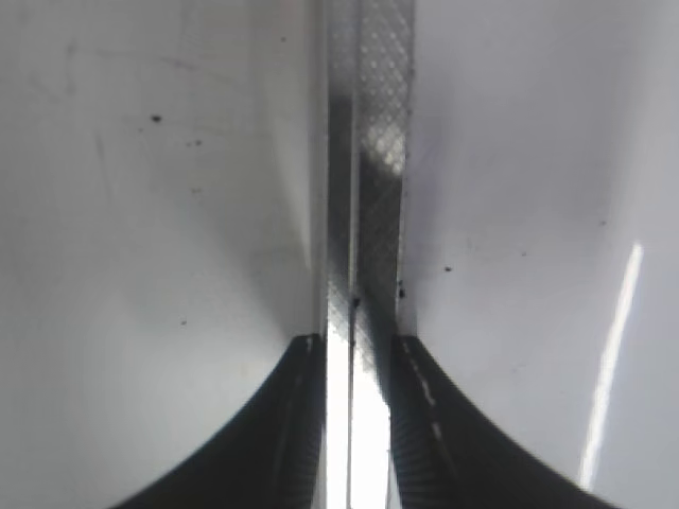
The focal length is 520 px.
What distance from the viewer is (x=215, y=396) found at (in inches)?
5.29

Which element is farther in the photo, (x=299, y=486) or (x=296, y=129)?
(x=296, y=129)

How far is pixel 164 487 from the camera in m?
0.065

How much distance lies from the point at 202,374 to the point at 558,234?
0.310ft

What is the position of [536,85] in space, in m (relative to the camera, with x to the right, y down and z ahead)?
(0.042, -0.033, 0.112)

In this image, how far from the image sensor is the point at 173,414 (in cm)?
13.5

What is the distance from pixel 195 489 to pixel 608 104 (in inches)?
4.39

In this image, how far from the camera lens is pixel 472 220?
12.0 centimetres

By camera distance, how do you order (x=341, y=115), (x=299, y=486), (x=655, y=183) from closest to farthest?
(x=299, y=486) → (x=341, y=115) → (x=655, y=183)

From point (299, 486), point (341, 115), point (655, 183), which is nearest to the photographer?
point (299, 486)

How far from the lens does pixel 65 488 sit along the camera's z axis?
0.456 feet

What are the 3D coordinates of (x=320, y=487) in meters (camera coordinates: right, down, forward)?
(-0.005, 0.066, 0.138)

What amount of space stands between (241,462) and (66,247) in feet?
0.235

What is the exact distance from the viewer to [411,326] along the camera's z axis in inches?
4.96

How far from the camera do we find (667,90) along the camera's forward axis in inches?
4.64

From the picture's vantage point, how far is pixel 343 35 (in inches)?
3.91

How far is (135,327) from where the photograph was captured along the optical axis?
0.125m

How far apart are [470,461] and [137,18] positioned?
9.8 centimetres

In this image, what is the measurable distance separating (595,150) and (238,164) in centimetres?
8.1

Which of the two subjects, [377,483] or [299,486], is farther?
[377,483]

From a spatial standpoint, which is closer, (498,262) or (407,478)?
(407,478)

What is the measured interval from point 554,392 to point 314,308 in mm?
72

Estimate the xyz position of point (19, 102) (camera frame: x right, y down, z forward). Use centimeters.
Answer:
(-6.4, -2.7, 10.5)
